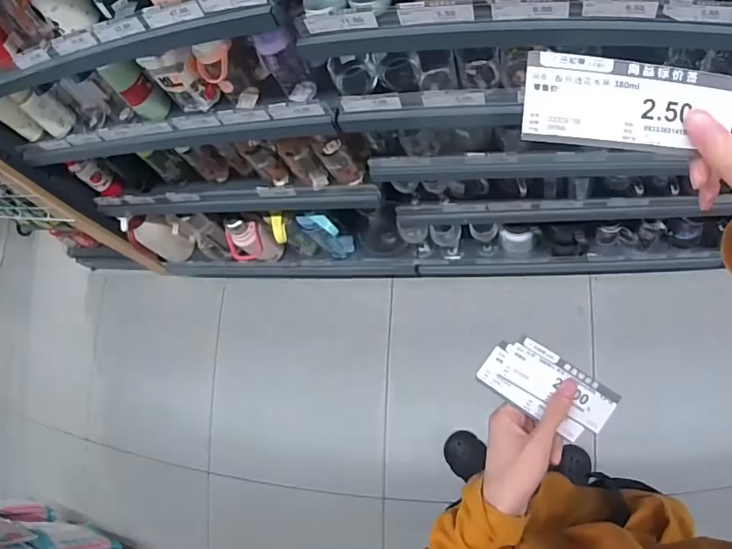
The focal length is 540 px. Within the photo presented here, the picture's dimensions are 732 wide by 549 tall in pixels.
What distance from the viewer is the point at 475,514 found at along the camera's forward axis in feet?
1.296

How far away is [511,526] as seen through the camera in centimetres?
39.2

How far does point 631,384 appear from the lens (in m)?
1.344

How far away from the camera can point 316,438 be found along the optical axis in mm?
1632

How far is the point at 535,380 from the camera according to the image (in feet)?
1.398

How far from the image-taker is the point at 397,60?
2.779ft

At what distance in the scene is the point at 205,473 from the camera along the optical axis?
1.689 metres

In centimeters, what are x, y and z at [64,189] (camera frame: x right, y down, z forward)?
(-88.4, -21.2, 136.2)

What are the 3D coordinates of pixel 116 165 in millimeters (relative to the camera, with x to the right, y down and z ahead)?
(-645, -252, 1239)

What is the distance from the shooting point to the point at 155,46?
2.583ft

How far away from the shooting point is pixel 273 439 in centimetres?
164.8

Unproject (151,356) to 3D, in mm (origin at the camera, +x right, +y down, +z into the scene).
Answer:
(-808, 313, 1879)

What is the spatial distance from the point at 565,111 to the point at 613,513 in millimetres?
511
